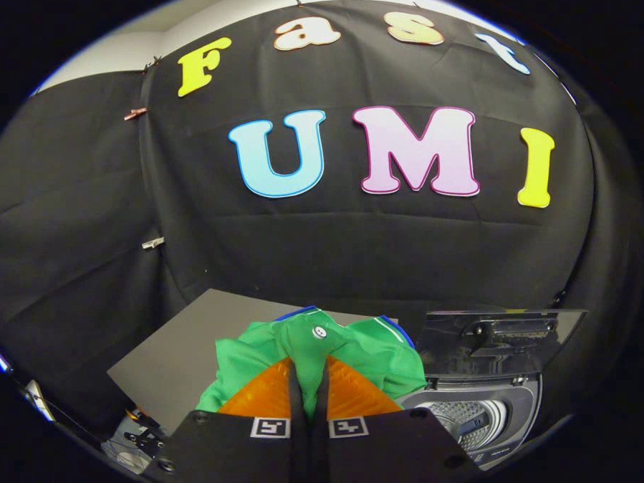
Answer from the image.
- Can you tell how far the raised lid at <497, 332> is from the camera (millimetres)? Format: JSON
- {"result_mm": 269}
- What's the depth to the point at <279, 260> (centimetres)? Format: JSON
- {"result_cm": 83.6}
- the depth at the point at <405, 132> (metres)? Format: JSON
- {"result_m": 0.560}
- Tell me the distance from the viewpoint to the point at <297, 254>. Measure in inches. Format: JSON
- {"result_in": 31.8}
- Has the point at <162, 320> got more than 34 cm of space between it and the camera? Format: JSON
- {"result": true}
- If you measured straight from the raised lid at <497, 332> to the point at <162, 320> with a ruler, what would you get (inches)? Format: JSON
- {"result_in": 48.0}
